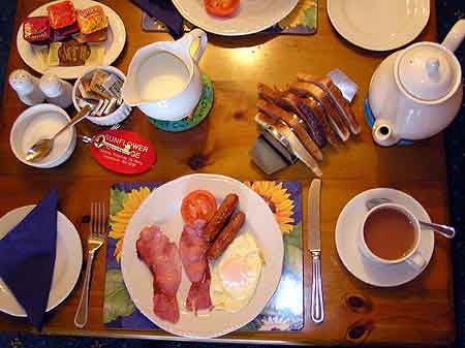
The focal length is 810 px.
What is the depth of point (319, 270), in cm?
123.1
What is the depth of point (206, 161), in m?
1.299
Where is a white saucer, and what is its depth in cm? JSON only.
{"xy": [351, 235], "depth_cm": 123.7}
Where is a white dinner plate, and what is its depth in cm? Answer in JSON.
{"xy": [173, 228], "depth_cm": 127.8}
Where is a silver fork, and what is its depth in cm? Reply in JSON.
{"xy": [92, 249], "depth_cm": 127.3}
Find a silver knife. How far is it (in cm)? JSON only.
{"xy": [315, 251], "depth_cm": 123.5}
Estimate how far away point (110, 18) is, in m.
1.358
